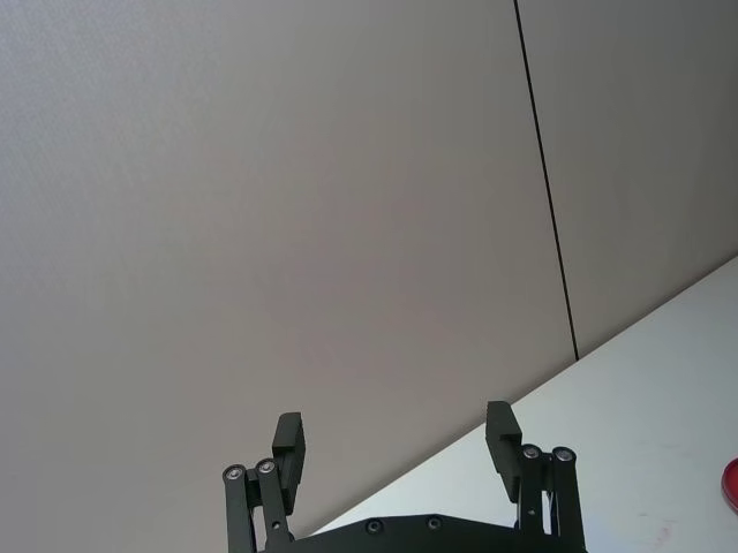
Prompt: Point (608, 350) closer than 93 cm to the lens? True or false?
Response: True.

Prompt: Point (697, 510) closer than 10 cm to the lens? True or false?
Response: False.

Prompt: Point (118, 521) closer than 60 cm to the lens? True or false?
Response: True.

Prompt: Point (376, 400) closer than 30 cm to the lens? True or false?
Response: False.

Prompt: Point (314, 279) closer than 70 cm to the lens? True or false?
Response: True.

